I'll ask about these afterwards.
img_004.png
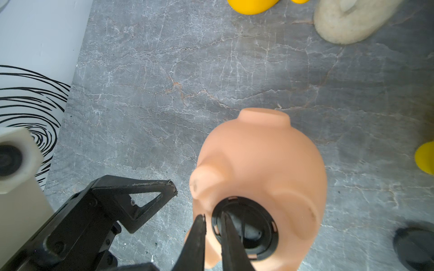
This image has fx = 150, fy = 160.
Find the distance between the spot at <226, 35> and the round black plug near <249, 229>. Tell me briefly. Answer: approx 21.3 centimetres
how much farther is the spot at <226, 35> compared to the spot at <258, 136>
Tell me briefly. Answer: Just about 10.6 centimetres.
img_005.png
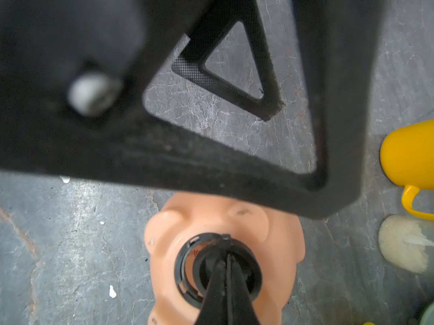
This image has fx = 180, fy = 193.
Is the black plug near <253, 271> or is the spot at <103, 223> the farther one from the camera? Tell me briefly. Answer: Farther: the spot at <103, 223>
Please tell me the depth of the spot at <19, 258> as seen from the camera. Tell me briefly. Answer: Approximately 17.9 centimetres.
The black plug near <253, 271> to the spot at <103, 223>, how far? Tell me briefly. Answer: ~16.8 centimetres
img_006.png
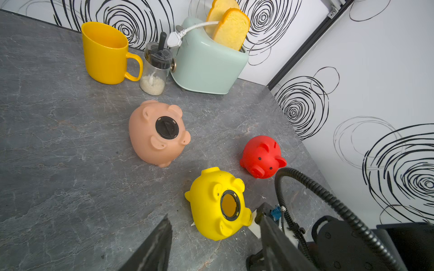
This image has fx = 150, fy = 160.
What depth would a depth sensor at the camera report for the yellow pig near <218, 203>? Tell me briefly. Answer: About 25.2 centimetres.
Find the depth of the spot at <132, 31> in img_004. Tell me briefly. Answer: The depth is 26.9 centimetres.
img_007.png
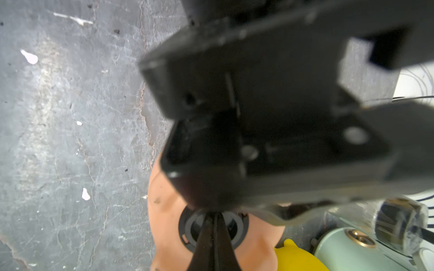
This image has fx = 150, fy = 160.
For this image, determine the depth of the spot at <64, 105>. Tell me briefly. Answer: About 13.2 centimetres.
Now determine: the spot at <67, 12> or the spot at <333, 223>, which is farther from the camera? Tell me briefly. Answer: The spot at <333, 223> is further.
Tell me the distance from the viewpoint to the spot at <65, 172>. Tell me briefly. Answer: The camera is 13.9 centimetres from the spot at <65, 172>.
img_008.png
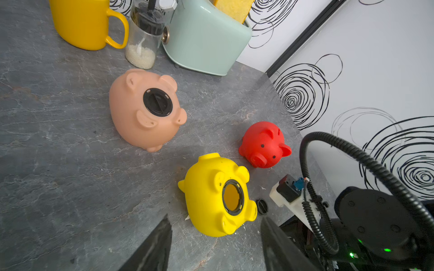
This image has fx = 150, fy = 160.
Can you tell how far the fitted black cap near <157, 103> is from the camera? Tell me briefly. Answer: Its depth is about 22.7 centimetres.
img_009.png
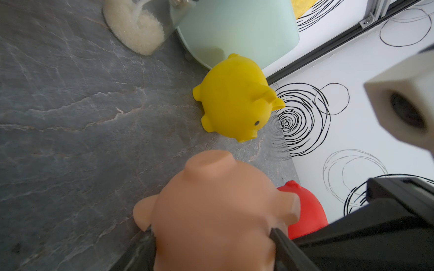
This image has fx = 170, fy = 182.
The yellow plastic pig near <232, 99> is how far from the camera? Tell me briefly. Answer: That's 22.1 centimetres.
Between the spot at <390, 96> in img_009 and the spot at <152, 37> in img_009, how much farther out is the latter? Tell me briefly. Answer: Around 10.9 centimetres deeper.
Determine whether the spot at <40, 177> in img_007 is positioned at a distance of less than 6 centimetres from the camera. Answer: no
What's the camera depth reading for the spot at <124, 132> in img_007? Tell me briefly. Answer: Roughly 15.2 centimetres.
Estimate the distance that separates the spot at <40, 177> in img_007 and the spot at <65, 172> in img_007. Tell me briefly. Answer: It's about 1.8 centimetres.
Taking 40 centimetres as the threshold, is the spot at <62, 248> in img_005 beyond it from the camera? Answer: no
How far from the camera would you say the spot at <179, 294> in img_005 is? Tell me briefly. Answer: About 11.3 centimetres from the camera.
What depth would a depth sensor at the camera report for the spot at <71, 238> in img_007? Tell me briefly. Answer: Approximately 14.7 centimetres.
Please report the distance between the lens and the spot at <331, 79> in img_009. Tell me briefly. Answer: I'd say 69.6 centimetres.
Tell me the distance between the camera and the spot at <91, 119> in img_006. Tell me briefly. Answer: Roughly 31.3 centimetres.
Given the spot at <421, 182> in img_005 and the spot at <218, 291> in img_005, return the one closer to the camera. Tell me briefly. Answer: Pretty sure it's the spot at <218, 291> in img_005.
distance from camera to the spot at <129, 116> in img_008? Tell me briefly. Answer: 20.4 centimetres, roughly.
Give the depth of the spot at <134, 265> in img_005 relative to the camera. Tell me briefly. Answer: Close to 19.2 centimetres.
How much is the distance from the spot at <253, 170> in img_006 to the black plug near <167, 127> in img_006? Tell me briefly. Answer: Just about 24.2 centimetres.
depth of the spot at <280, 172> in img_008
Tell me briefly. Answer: 47.7 centimetres or so.
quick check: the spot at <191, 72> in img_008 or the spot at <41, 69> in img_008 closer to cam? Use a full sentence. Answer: It looks like the spot at <41, 69> in img_008 is nearer.
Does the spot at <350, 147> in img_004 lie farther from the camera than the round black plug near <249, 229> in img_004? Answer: yes
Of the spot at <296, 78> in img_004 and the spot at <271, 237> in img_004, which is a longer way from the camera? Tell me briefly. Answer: I'd go with the spot at <296, 78> in img_004.
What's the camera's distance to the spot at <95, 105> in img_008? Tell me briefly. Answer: The spot at <95, 105> in img_008 sits about 26.7 centimetres away.
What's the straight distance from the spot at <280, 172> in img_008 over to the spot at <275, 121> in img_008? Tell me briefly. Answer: It comes to 22.5 centimetres.
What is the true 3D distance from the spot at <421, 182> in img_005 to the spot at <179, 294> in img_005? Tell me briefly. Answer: Best guess: 29.1 centimetres.
